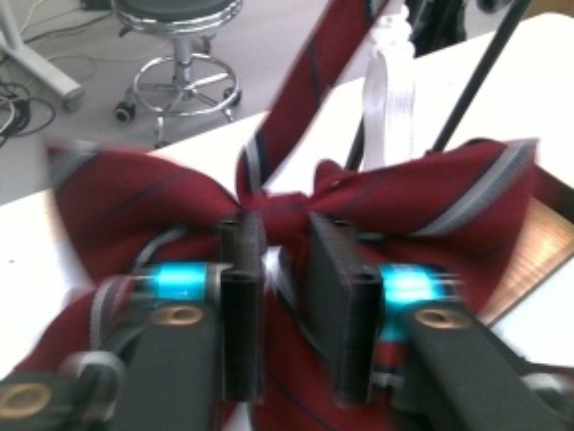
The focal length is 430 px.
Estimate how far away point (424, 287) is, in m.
0.077
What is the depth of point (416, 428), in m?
0.069
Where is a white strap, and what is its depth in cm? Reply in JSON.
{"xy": [388, 84], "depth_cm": 11.7}
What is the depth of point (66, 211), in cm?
10.3
